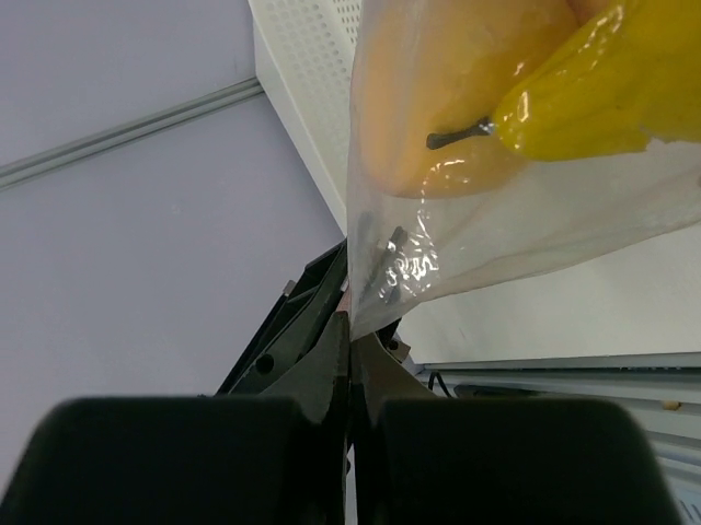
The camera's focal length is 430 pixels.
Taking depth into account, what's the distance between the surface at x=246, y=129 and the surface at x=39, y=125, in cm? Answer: 37.4 cm
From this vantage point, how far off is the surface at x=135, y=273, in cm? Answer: 82.5 cm
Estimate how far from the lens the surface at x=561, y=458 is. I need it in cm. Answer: 3.1 cm
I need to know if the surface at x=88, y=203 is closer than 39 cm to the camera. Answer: no
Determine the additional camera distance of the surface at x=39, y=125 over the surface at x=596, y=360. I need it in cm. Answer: 37.9 cm
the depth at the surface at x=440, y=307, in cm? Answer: 60.6 cm
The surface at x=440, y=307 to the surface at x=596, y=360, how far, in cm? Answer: 25.4 cm
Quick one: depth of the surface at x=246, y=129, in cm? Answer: 93.4 cm
